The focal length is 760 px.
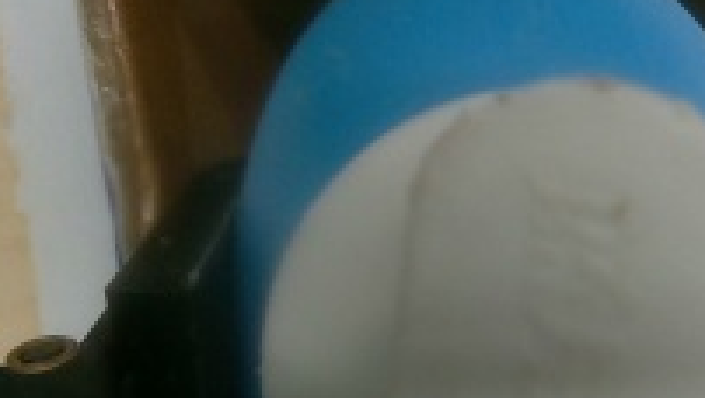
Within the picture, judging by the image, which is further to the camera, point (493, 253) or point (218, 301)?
point (218, 301)

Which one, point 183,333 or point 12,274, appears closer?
point 183,333

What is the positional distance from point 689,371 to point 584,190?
0.055 ft

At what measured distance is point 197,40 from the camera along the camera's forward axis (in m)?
0.152

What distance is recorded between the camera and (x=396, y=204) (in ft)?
0.207

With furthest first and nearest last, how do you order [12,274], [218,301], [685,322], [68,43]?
[12,274] > [68,43] > [218,301] > [685,322]

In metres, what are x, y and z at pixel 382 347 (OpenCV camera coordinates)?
(0.003, 0.012, 0.062)

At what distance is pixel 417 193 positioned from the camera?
0.063 m

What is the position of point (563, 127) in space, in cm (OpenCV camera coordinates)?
(1.8, -0.6, 6.3)

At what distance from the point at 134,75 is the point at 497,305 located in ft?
0.274

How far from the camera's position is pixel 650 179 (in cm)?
6.1

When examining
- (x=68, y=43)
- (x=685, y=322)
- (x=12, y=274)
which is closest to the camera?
(x=685, y=322)

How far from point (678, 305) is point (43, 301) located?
296 millimetres

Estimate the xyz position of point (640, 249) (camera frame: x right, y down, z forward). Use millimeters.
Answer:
(23, 4, 60)

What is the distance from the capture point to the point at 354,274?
6.4cm

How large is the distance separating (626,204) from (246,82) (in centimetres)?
12.9

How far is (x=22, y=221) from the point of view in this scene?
0.322m

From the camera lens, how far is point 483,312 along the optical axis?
0.061m

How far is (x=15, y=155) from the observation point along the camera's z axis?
32.1 centimetres

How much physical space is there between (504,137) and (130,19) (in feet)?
0.271

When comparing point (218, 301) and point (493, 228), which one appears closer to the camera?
point (493, 228)

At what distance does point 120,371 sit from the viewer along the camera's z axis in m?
0.076
